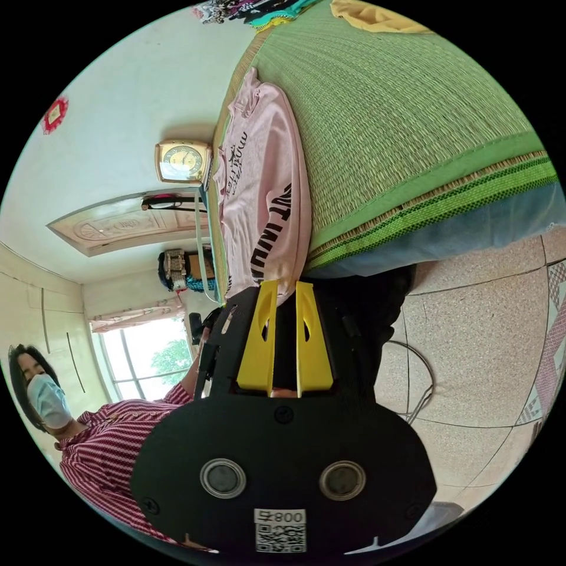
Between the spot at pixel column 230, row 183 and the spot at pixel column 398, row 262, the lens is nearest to the spot at pixel column 398, row 262.
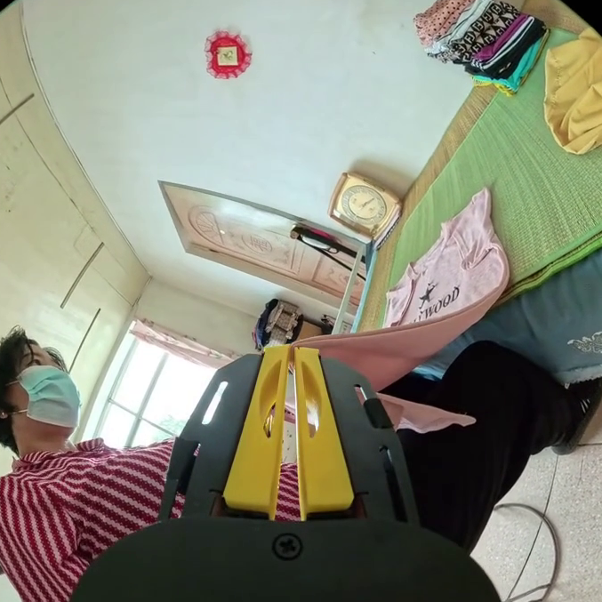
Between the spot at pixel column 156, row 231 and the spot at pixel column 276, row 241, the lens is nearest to the spot at pixel column 276, row 241.
